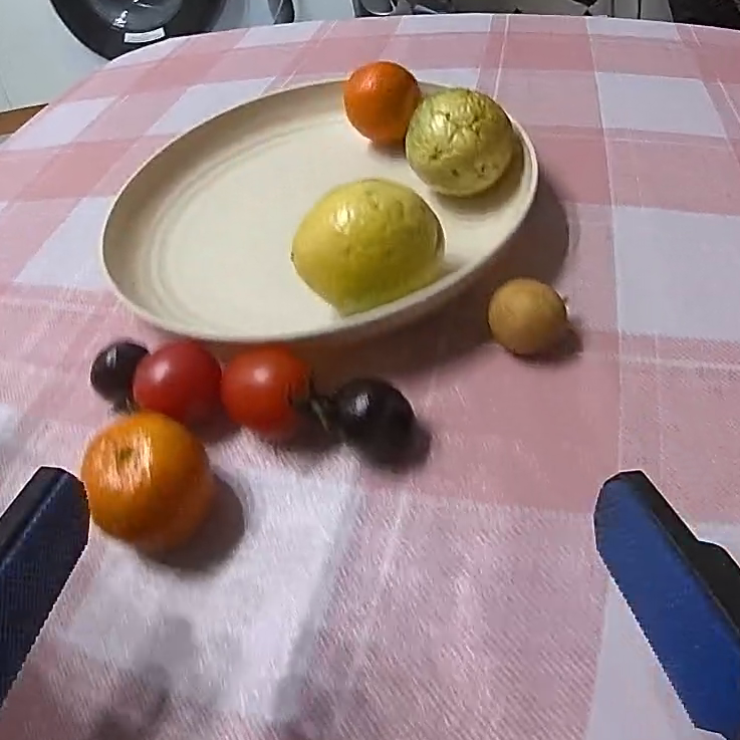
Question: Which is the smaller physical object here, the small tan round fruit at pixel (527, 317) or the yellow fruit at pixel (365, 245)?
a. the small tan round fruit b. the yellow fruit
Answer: a

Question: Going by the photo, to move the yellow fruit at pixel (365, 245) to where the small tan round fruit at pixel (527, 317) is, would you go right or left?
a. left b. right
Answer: b

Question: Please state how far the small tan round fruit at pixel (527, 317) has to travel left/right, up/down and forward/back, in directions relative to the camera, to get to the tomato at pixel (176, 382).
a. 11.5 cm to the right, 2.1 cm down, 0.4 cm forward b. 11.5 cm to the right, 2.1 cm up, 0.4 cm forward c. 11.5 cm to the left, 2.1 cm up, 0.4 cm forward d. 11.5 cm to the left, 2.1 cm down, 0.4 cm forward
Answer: d

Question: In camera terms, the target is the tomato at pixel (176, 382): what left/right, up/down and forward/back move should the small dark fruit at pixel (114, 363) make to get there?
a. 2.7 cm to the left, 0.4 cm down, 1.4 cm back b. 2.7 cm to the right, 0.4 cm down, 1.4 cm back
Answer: b

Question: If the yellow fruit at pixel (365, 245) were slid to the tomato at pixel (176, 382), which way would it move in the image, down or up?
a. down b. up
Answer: a

